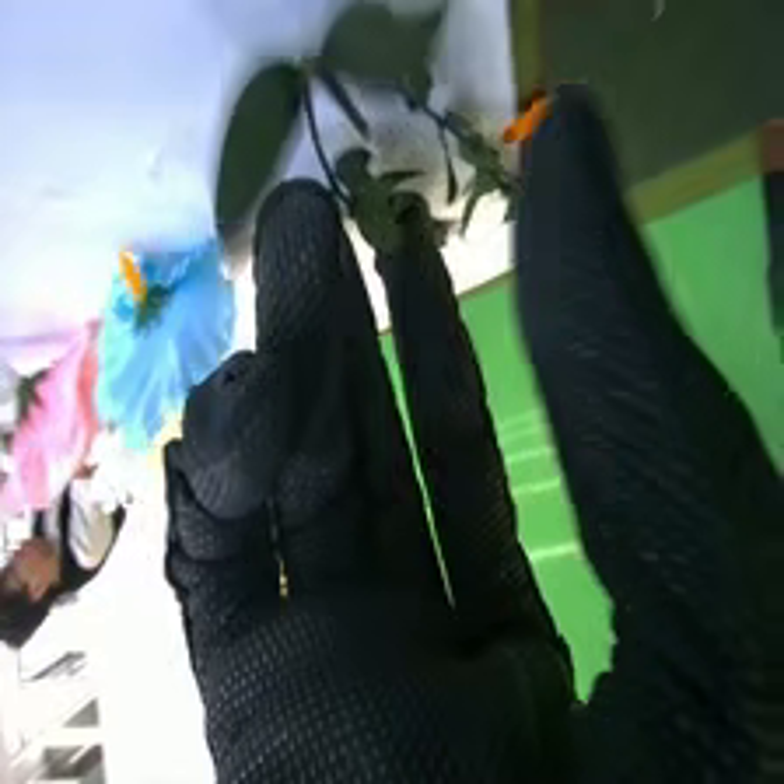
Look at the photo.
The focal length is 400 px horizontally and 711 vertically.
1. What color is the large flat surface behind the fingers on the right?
Bright green
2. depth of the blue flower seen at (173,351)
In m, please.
0.112
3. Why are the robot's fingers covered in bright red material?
The fingers aren't red; they have a black, textured covering.
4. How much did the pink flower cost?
The photo can't tell us that.
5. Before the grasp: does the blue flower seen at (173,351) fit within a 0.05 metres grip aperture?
yep
